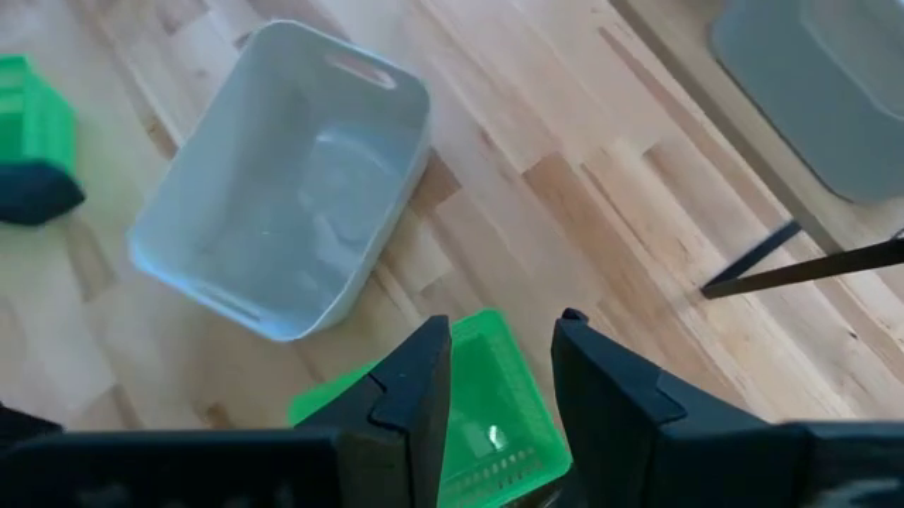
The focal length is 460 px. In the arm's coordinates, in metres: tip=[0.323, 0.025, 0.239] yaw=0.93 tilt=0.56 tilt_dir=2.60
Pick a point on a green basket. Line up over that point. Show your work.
Green basket: pixel (506, 450)
Spot straight below the gripper: (495, 343)
Error right in the picture: about 0.006 m
Error up in the picture: about -0.077 m
Picture right, in the arm's axes = (cos(yaw), sin(yaw)) = (cos(0.93), sin(0.93)) = (0.598, 0.802)
Picture up, in the arm's axes = (-sin(yaw), cos(yaw)) = (-0.802, 0.598)
Move = error right * picture right + error up * picture up = 0.006 * (0.598, 0.802) + (-0.077) * (-0.802, 0.598) = (0.065, -0.041) m
Target = tip + move = (0.323, 0.025) + (0.065, -0.041) = (0.388, -0.016) m
Distance to move = sqrt(0.065^2 + (-0.041)^2) = 0.077 m
Lined up already (within 0.02 m)? 0.077 >= 0.02, so no
